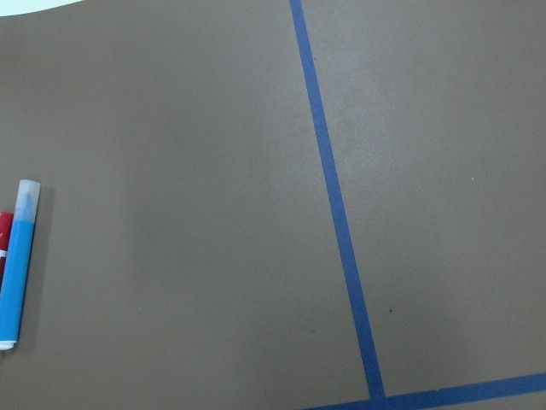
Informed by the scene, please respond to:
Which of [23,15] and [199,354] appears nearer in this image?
[199,354]

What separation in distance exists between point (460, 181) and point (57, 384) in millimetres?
333

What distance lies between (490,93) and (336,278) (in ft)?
0.628

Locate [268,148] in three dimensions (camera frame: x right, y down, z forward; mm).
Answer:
(-4, -45, 323)

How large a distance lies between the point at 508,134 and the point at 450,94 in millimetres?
54

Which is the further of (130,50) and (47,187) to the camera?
(130,50)

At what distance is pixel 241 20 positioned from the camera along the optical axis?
367 mm

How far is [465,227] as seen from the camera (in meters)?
0.282

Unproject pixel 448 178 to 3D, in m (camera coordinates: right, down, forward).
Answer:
(0.131, -0.018, 0.295)

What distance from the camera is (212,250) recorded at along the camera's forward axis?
302mm

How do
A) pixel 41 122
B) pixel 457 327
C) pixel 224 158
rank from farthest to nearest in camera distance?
1. pixel 41 122
2. pixel 224 158
3. pixel 457 327

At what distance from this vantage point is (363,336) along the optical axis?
0.269 meters

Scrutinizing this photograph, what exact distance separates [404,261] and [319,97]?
0.492 feet

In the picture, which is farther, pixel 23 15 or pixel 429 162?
pixel 23 15

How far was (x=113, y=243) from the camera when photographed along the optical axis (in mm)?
315

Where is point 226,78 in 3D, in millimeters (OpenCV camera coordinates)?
(-42, -111, 349)

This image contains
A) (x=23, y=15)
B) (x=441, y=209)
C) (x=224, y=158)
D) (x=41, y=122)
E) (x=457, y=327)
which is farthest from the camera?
(x=23, y=15)

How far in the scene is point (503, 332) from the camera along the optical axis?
25.8 cm

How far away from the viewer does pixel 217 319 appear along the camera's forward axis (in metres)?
0.286

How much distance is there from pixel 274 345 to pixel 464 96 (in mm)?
243

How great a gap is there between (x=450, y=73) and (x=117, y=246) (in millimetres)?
304

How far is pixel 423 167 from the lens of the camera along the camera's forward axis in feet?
0.985

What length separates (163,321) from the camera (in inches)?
11.45
